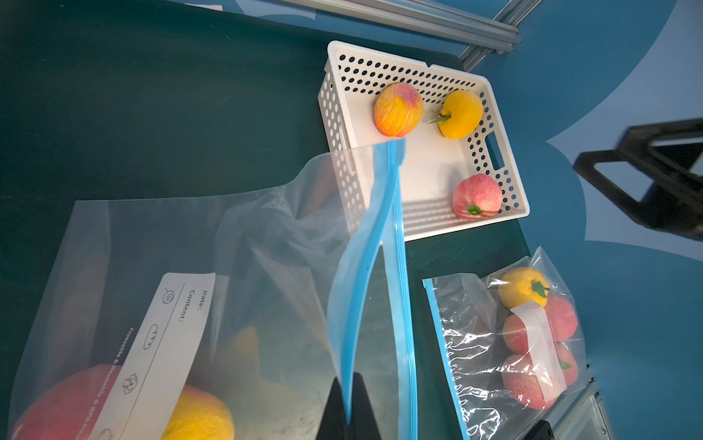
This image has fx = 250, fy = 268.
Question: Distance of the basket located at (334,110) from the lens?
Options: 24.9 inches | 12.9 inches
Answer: 12.9 inches

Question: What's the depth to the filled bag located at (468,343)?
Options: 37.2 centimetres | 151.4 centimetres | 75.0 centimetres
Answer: 37.2 centimetres

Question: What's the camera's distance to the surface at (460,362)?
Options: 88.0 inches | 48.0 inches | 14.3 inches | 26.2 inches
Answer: 14.3 inches

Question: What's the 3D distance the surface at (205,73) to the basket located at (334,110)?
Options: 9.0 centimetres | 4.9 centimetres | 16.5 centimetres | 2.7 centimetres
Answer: 16.5 centimetres

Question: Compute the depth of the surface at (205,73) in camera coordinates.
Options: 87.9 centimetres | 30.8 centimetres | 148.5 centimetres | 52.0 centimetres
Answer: 30.8 centimetres

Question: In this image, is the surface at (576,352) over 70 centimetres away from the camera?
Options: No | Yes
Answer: No

